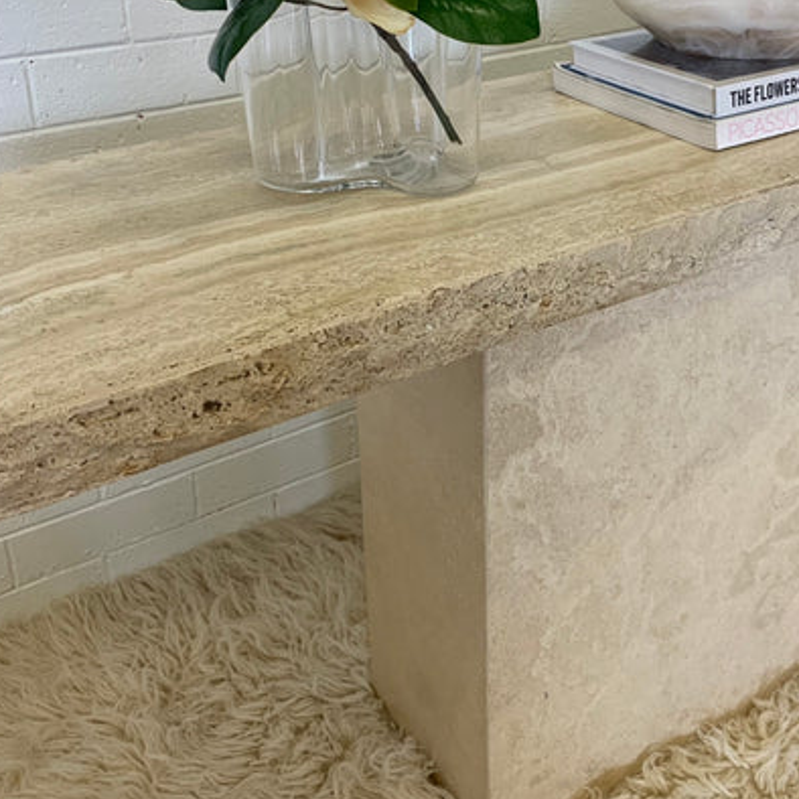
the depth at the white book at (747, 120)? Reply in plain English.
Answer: The distance between the lens and the white book at (747, 120) is 1.6 m.
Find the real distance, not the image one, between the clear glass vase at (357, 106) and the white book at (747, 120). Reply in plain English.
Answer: The distance of the clear glass vase at (357, 106) from the white book at (747, 120) is about 0.4 m.
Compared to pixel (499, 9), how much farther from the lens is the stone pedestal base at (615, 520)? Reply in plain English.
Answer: With pixel (499, 9) set to zero depth, the stone pedestal base at (615, 520) sits at 0.2 m.
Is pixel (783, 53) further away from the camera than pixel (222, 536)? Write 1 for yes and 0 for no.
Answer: 0
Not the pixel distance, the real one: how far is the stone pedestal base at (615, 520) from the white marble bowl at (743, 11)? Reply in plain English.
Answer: Measured point to point, the stone pedestal base at (615, 520) and the white marble bowl at (743, 11) are 0.5 m apart.
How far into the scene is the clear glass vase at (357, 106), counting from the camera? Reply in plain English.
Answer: The clear glass vase at (357, 106) appears at a camera distance of 1.5 m.
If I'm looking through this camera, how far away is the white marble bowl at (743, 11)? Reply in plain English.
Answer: The camera is separated from the white marble bowl at (743, 11) by 1.6 m.
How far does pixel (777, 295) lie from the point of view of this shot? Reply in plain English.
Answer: Pixel (777, 295) is at a depth of 1.6 m.
